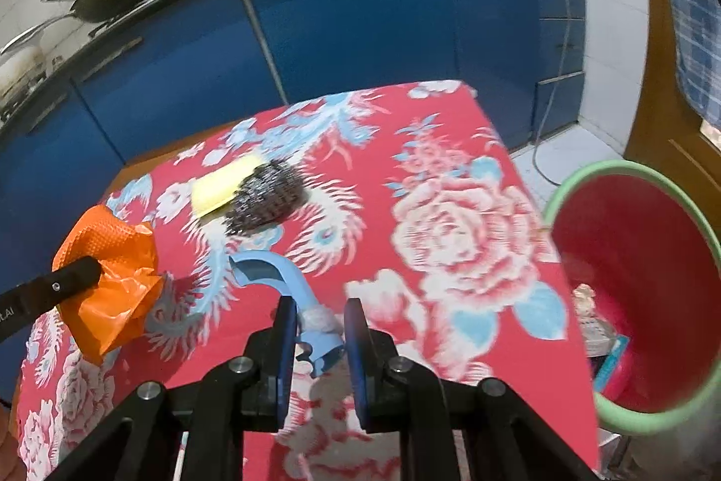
**Question:** Scanning this photo from top to bottom, which do you reach first, the orange wrapper or the dark steel scrubber?
Options: the dark steel scrubber | the orange wrapper
**Answer:** the dark steel scrubber

**Question:** Suppose the orange wrapper stays put and the dark steel scrubber is blown toward it. Would the dark steel scrubber drift to the right in the photo?
Options: no | yes
**Answer:** no

**Question:** If the wrist camera were rolled a half turn about its viewing axis before the shot, which side of the dark steel scrubber would the orange wrapper appear on, left or right?
Options: right | left
**Answer:** right

